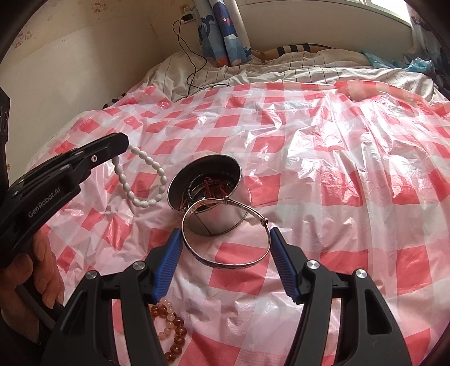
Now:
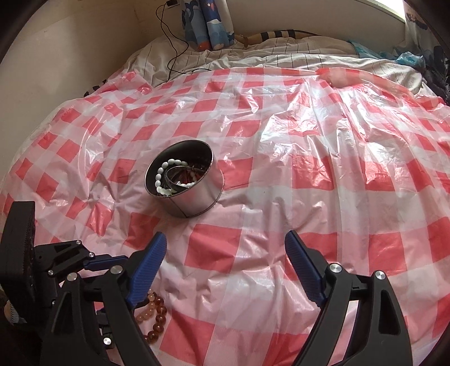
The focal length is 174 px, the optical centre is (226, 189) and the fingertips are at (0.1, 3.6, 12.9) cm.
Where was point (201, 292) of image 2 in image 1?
[226, 314]
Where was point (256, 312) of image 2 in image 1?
[285, 334]
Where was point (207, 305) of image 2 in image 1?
[233, 328]
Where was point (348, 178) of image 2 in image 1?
[376, 193]
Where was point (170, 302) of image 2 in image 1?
[191, 323]
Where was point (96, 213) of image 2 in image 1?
[114, 226]
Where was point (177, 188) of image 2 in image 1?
[202, 204]
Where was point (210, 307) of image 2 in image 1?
[236, 329]
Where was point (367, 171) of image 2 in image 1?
[393, 185]
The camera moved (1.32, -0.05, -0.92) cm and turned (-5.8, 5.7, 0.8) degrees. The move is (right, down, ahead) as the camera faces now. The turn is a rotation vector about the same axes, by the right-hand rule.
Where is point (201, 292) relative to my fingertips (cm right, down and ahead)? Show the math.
Same point in image 1: (226, 314)
Lens distortion: too large to triangulate
Estimated depth ≈ 14.7 cm
Right of the camera ≈ -2.4 cm
Down from the camera ≈ 10.1 cm
From the fingertips = (right, down, depth) − fingertips = (-2.4, 10.1, 14.7) − (0.1, 3.6, 12.9) = (-2.5, 6.5, 1.8) cm
Would the fingertips close on that exact spot? no
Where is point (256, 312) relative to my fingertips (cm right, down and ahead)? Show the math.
Same point in image 1: (285, 334)
Lens distortion: too large to triangulate
Estimated depth ≈ 12.4 cm
Right of the camera ≈ 2.7 cm
Down from the camera ≈ 11.0 cm
From the fingertips = (right, down, depth) − fingertips = (2.7, 11.0, 12.4) − (0.1, 3.6, 12.9) = (2.6, 7.4, -0.5) cm
Would the fingertips close on that exact spot? no
